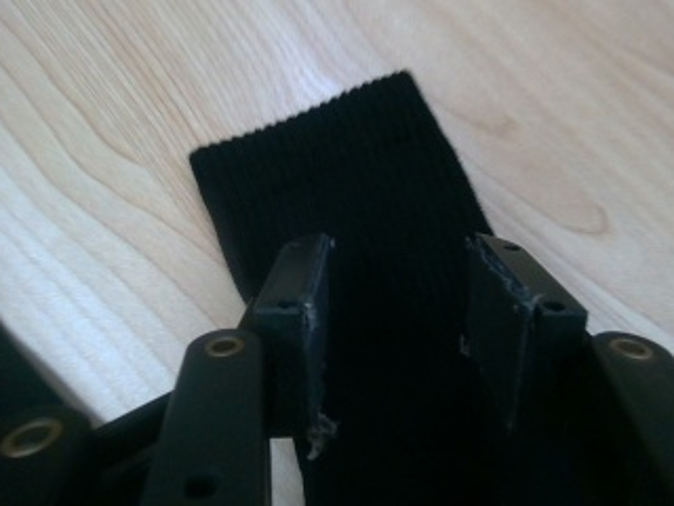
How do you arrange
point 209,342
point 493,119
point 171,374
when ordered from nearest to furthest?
1. point 209,342
2. point 171,374
3. point 493,119

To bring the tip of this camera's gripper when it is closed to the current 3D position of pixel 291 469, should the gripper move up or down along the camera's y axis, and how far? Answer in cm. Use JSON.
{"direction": "down", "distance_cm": 4.1}

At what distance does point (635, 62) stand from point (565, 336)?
129mm

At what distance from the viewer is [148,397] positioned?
0.122m

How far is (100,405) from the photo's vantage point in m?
0.121

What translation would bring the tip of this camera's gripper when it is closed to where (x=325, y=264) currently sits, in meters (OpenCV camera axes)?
(-0.015, -0.004, -0.022)

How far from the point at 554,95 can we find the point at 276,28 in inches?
3.66

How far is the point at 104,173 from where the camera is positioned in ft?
0.443

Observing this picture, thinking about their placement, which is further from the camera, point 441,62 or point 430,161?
point 441,62

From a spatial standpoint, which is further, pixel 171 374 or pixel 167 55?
pixel 167 55

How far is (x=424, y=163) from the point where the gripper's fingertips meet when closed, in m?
0.035

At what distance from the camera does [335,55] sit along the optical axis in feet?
0.481

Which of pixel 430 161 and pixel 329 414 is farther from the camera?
pixel 430 161

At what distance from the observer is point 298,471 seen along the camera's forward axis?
10.0 centimetres

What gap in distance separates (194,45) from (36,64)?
0.048 m

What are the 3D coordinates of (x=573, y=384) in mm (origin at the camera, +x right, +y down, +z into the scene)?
(37, 21, 70)

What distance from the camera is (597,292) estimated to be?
132mm

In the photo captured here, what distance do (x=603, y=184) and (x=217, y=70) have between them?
0.126m

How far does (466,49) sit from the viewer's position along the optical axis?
0.149 meters

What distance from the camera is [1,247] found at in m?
0.129

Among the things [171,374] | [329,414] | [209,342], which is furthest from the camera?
[171,374]

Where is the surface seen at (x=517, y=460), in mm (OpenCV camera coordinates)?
(37, 43, 93)

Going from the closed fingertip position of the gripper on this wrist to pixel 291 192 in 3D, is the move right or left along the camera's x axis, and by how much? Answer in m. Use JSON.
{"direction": "left", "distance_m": 0.025}

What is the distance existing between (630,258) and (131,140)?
0.504 ft

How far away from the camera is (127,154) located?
0.448 feet

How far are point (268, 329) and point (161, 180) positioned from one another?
82 mm

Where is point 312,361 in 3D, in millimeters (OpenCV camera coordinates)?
(-4, 17, 74)
